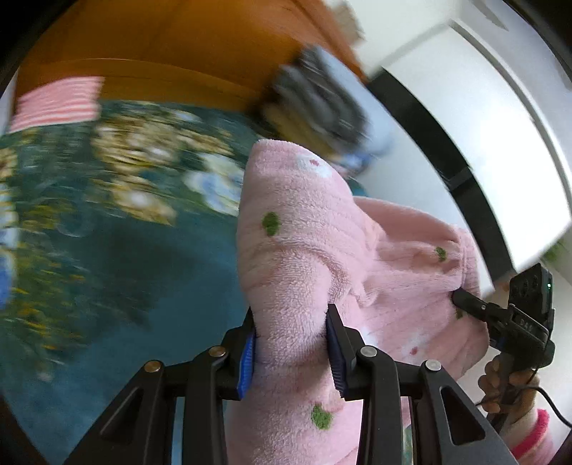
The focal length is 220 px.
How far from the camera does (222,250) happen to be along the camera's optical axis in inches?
17.38

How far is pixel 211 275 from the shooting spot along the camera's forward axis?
39.3 cm

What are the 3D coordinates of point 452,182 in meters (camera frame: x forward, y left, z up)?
(1.243, -1.223, 0.497)

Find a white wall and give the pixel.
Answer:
[482, 107]

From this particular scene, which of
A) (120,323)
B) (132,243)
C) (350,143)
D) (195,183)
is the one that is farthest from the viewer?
(350,143)

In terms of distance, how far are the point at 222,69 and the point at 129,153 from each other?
41.8cm

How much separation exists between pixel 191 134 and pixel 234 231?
0.36 metres

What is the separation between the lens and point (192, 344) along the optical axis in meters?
0.30

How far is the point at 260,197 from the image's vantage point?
0.402 feet

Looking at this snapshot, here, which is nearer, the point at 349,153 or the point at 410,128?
the point at 349,153

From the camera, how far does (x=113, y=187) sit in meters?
0.32

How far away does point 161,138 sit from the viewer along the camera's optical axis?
0.46m

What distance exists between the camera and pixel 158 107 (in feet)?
1.67

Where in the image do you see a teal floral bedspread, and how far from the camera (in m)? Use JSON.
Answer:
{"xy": [107, 272], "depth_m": 0.252}

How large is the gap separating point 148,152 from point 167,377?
536 millimetres

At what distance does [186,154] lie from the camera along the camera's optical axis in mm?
504

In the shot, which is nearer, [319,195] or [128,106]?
[319,195]

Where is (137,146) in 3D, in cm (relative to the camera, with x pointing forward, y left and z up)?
(39.8, 36.5, 25.0)

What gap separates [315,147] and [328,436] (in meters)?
0.89
